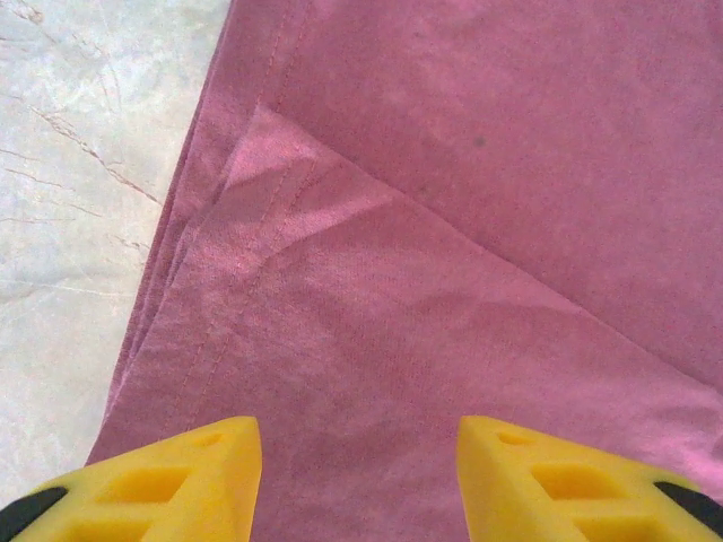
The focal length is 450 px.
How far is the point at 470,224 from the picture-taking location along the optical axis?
0.144 m

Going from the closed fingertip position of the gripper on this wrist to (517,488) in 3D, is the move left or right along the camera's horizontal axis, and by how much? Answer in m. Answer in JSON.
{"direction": "right", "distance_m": 0.022}

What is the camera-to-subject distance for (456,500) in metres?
0.147

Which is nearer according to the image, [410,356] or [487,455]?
[487,455]

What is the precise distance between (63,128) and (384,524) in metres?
0.156

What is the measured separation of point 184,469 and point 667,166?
6.83 inches

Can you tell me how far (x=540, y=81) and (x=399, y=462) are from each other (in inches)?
5.24

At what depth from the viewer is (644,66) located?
15.0 centimetres

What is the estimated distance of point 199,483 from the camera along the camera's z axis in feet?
0.212

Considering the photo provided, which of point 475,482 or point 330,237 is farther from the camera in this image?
point 330,237

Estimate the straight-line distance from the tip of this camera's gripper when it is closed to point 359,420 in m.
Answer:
0.050

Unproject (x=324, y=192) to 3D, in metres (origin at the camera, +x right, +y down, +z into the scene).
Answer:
(-0.009, -0.025, 0.136)

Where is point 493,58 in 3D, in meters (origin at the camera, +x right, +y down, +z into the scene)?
(0.045, -0.069, 0.142)

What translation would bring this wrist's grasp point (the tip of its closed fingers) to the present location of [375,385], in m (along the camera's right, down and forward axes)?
(0.006, 0.001, 0.049)

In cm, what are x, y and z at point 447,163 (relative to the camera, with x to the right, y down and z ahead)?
(3.0, -3.5, 14.2)

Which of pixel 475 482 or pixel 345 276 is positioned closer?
pixel 475 482

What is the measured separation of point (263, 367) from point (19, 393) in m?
0.070

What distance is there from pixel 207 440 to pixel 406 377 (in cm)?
7.7

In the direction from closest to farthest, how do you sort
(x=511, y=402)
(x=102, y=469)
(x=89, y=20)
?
(x=102, y=469) < (x=89, y=20) < (x=511, y=402)

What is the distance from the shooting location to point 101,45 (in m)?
0.125

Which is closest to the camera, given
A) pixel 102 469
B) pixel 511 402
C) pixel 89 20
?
pixel 102 469

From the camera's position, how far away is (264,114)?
0.435ft

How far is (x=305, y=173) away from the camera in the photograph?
0.443 feet

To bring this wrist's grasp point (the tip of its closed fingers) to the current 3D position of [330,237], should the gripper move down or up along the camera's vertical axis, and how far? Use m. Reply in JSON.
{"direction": "up", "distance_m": 0.046}

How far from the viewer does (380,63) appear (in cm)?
13.7

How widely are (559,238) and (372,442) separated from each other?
0.300 ft

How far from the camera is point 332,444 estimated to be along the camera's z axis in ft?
0.460
